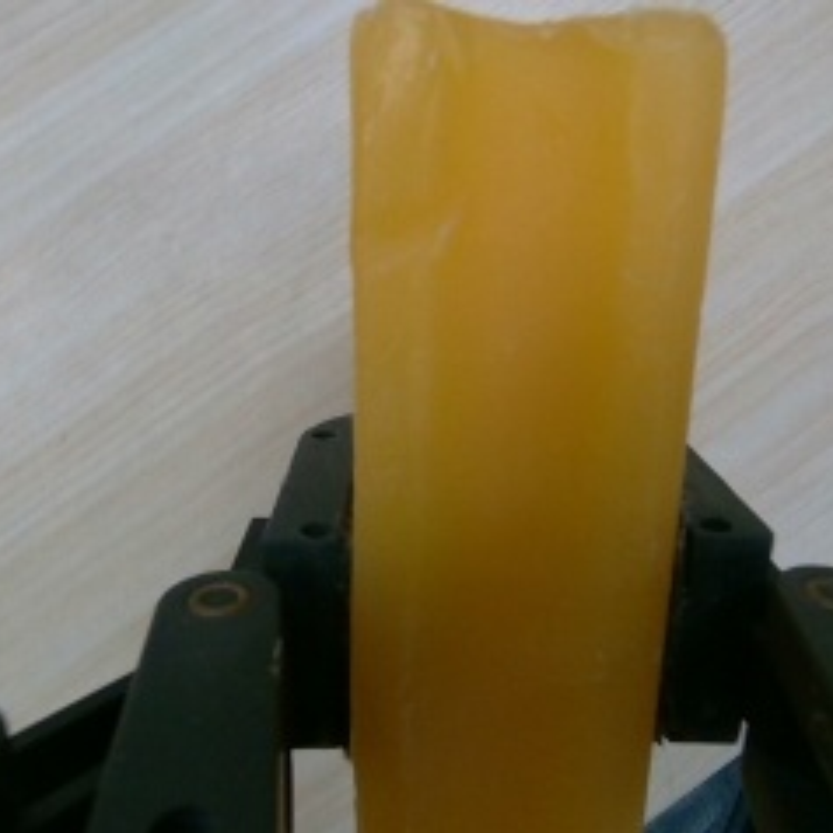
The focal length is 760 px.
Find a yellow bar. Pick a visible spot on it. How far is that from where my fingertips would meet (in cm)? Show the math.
Where the fingertips would meet: pixel (484, 470), depth ≈ 11.4 cm
Yellow bar: pixel (537, 131), depth ≈ 6.1 cm
Ahead = object depth - fingertip depth = 6.1 - 11.4 = -5.3 cm
Right of the fingertips ≈ 0.0 cm
Down from the fingertips ≈ -3.1 cm
Total distance = √(ahead² + right² + down²) = √((-5.3)² + 0.0² + (-3.1)²) = 6.1 cm
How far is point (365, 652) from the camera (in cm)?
7.4
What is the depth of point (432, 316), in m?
0.064
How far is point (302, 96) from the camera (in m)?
0.167
